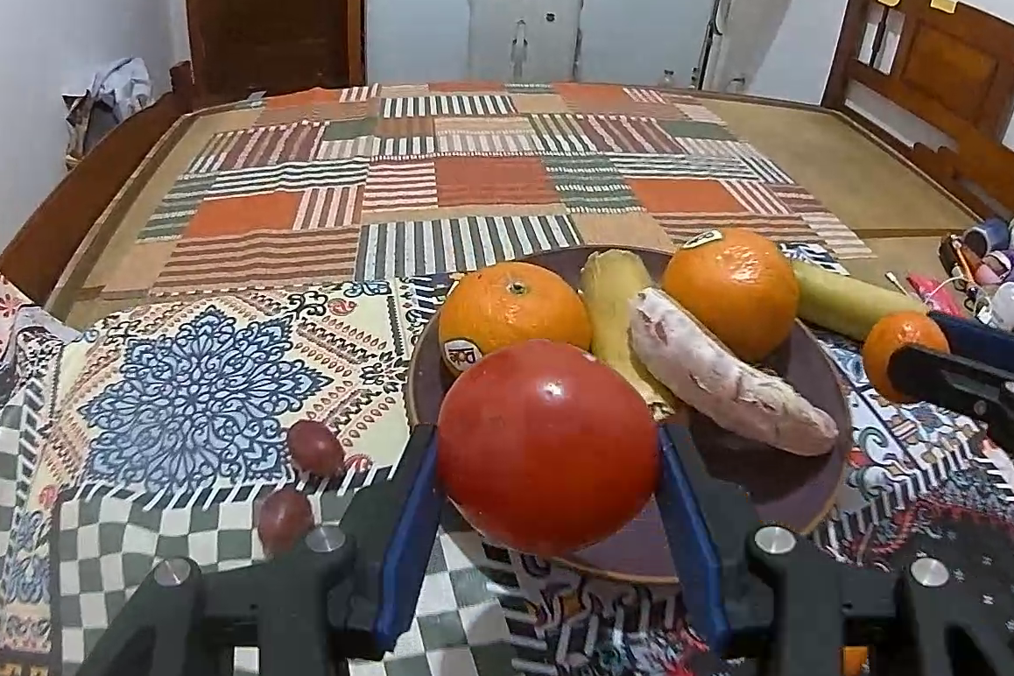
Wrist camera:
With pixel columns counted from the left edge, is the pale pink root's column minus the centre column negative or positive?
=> Positive
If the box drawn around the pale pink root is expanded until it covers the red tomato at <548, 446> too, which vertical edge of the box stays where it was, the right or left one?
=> Right
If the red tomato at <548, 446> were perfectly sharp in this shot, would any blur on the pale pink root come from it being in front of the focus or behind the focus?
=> Behind the focus
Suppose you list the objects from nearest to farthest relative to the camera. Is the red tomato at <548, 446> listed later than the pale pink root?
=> No
